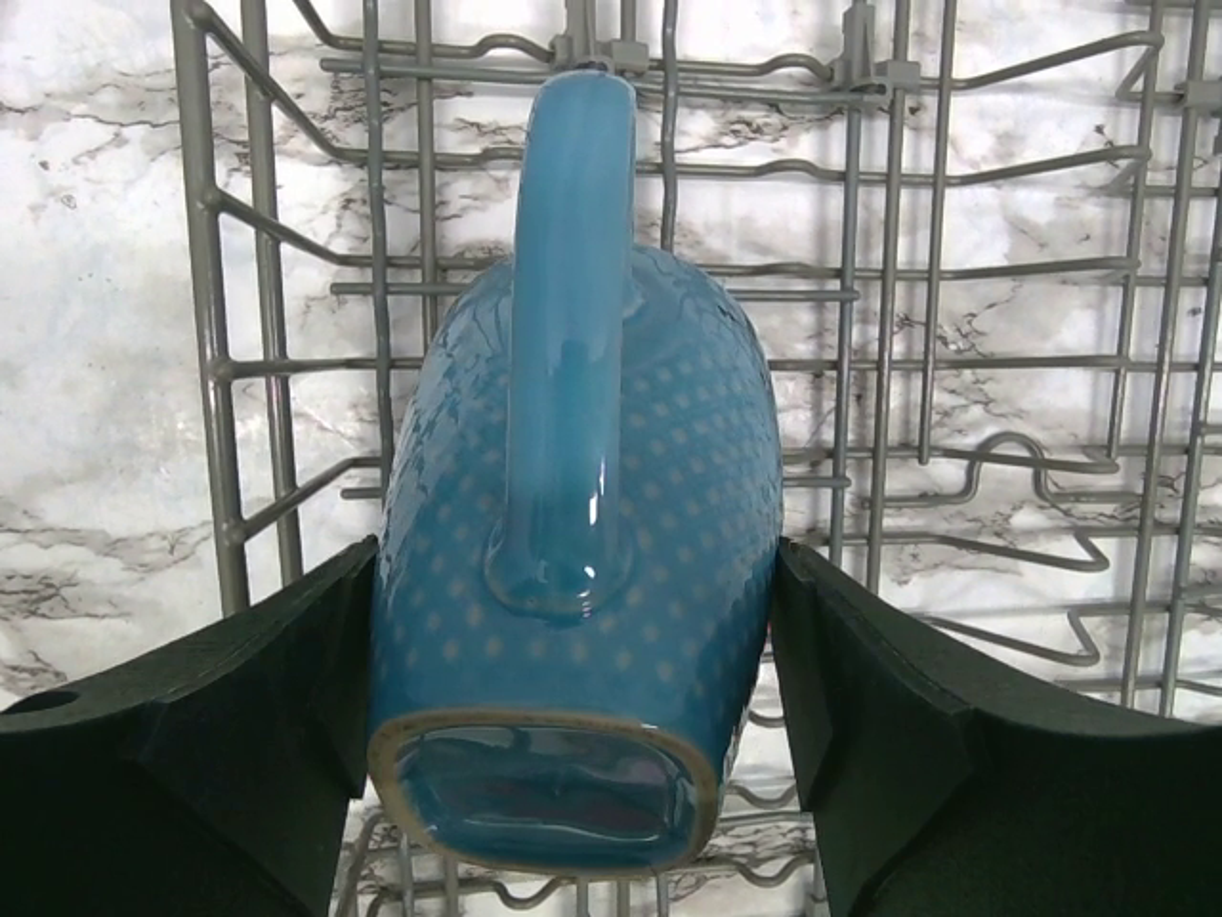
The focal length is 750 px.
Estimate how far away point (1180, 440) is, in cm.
25.9
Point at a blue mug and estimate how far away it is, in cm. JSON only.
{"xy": [583, 524], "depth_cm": 9.6}
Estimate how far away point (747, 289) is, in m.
0.230
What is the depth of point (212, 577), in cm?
22.7
